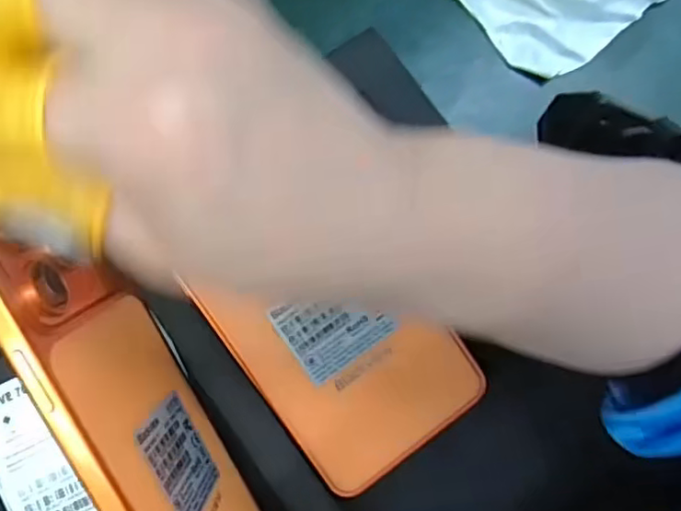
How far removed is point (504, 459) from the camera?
0.254 metres

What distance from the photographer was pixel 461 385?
0.245m

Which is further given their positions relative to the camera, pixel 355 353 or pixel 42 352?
pixel 355 353

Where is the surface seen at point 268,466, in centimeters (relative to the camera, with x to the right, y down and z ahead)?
(-2.7, 7.6, 21.7)

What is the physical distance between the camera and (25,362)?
14.5cm

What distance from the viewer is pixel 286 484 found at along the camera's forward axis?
21.7 cm

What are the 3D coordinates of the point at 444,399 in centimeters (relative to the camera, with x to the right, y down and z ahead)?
(3.9, 5.6, 24.5)

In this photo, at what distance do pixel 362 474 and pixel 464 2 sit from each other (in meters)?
0.211

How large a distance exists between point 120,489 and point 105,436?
14mm

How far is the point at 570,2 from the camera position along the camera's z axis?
28.6cm

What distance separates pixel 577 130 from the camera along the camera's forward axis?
236 mm

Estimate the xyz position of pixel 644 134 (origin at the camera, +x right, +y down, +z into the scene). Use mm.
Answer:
(104, -42, 228)

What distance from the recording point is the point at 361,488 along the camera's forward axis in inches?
9.26

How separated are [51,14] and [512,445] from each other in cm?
22.5

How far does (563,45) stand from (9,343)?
0.855ft

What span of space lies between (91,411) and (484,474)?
16.4 cm

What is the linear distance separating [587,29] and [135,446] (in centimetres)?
26.1

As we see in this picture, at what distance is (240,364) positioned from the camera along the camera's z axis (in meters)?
0.223

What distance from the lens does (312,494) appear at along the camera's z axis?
22.0cm
